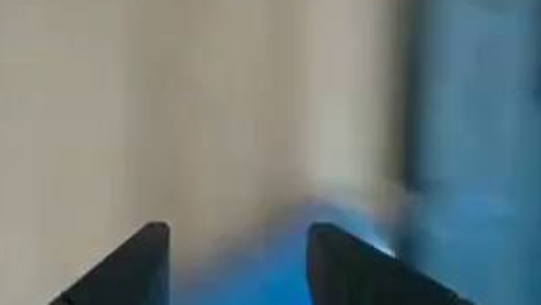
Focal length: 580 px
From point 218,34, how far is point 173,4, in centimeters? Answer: About 3.3 cm.
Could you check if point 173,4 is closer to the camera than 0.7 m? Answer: Yep.
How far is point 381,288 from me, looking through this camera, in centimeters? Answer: About 7.8 cm.
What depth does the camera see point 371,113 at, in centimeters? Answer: About 42.3 cm.
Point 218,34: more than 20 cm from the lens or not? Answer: Yep.
